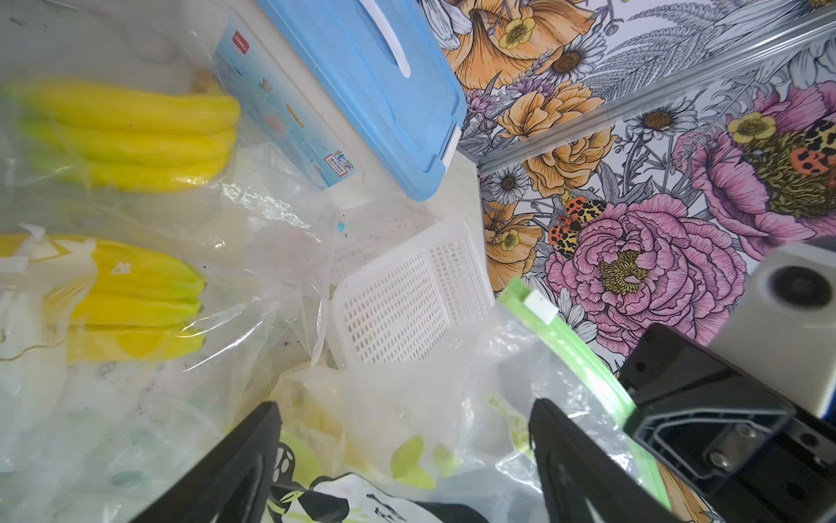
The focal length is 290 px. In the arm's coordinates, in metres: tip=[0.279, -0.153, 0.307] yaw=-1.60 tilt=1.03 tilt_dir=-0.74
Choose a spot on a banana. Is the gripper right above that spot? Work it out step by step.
Banana: pixel (135, 308)
Where the gripper would land: (187, 360)
Error right in the picture ≈ -0.053 m
Error up in the picture ≈ 0.041 m
Picture right, in the arm's axes = (cos(yaw), sin(yaw)) = (cos(-1.60), sin(-1.60)) = (-0.029, -1.000)
Picture up, in the arm's axes = (-sin(yaw), cos(yaw)) = (1.000, -0.029)
Move = error right * picture right + error up * picture up = -0.053 * (-0.029, -1.000) + 0.041 * (1.000, -0.029) = (0.043, 0.052) m
Goal = tip + move = (0.279, -0.153) + (0.043, 0.052) = (0.322, -0.101) m
Distance to move = sqrt(0.043^2 + 0.052^2) = 0.067 m
Lined up (within 0.02 m)? 0.067 >= 0.02, so no
